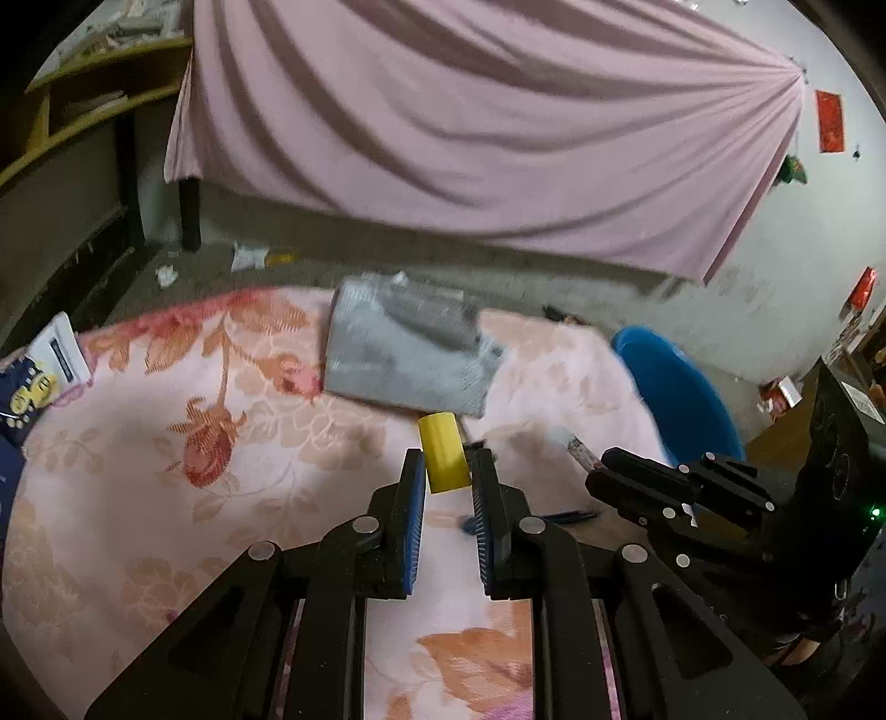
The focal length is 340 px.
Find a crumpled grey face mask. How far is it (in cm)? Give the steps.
Pixel: (407, 355)
Endpoints: (329, 327), (501, 362)
Span in pixels = √((501 − 329)² + (362 − 327)²) = 176 px
Actual span ≈ 9.1 cm
Depth = focal length × actual span / span in pixels = 340 × 9.1 / 176 = 17.6 cm
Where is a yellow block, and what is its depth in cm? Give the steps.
Pixel: (442, 452)
Endpoints: (436, 413), (451, 491)
Span in pixels = √((451 − 436)² + (491 − 413)²) = 79 px
Actual span ≈ 2.9 cm
Depth = focal length × actual span / span in pixels = 340 × 2.9 / 79 = 12.5 cm
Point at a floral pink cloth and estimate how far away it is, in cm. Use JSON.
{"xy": [166, 460], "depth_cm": 10.8}
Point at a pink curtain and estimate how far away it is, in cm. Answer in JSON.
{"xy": [471, 128], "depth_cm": 67.0}
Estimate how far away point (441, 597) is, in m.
0.114
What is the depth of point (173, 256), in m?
0.798
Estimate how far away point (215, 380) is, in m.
0.143
